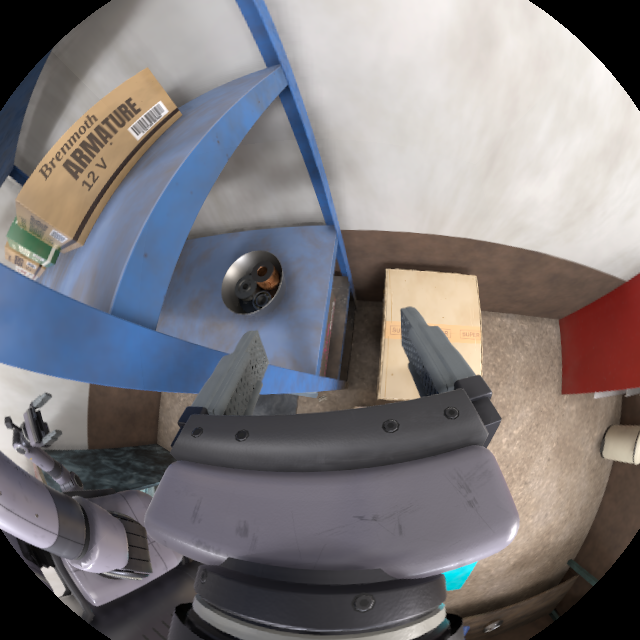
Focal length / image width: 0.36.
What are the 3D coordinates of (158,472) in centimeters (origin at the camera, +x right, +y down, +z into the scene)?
(-92.4, 87.2, 88.0)

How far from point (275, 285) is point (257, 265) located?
67mm

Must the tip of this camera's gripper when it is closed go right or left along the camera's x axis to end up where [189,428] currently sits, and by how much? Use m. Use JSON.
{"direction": "left", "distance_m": 0.052}

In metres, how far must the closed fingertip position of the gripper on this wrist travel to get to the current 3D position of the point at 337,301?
0.718

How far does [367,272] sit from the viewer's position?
2.943ft

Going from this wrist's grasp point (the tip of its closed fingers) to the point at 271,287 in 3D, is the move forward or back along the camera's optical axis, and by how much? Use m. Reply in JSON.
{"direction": "forward", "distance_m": 0.406}

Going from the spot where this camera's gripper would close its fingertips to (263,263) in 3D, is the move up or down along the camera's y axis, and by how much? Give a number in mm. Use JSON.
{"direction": "up", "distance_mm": 149}

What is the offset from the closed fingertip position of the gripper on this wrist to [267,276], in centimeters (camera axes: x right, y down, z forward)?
(-13.0, -11.4, 37.1)

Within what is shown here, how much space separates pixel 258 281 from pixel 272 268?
4.5 cm

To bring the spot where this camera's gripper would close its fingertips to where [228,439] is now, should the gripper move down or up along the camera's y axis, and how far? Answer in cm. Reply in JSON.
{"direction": "down", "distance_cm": 2.4}

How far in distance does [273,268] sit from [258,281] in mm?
47

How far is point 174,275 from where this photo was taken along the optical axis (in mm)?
692

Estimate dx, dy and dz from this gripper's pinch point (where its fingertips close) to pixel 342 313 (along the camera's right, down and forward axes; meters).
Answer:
(0.076, -0.036, 0.693)

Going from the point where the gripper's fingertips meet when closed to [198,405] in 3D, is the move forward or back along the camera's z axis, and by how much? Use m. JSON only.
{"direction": "back", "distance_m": 0.064}

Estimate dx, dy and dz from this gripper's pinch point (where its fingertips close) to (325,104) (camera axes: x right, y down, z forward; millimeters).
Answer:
(3, -393, 128)

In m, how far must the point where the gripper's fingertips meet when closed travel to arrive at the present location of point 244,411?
0.073

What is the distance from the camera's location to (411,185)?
43.8 cm

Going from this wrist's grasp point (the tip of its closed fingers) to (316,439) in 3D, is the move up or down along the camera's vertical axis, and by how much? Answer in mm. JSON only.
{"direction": "down", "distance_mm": 20}

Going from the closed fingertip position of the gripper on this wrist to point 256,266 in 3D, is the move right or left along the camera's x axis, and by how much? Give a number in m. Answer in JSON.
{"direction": "left", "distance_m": 0.163}

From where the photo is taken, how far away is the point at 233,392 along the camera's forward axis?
4.06 inches
